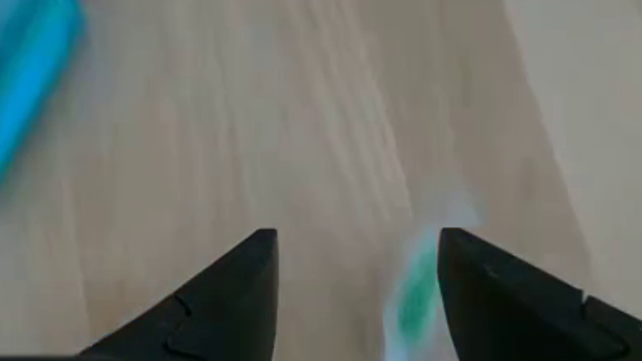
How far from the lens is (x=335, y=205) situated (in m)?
0.154

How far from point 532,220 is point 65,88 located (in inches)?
5.60

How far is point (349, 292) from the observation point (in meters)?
0.150

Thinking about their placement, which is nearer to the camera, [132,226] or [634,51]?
[132,226]

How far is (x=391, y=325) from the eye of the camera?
5.86 inches

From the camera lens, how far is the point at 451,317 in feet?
0.328

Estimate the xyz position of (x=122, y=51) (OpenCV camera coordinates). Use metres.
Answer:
(-0.059, -0.038, 0.156)

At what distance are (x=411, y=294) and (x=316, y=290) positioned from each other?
0.027 metres

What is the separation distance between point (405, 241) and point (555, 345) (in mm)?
88

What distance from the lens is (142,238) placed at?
0.146m

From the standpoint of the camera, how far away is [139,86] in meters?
0.154

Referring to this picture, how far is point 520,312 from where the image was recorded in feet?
0.245

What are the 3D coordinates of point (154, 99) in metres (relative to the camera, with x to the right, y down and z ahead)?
(-0.049, -0.024, 0.154)

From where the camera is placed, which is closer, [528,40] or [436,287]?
[436,287]

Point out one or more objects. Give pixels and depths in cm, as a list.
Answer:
- wrapped green-bristled toothbrush [408, 304]: 15.1 cm

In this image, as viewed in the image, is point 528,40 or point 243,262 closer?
point 243,262

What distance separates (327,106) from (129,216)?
6.5cm

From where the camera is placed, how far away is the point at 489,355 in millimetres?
85
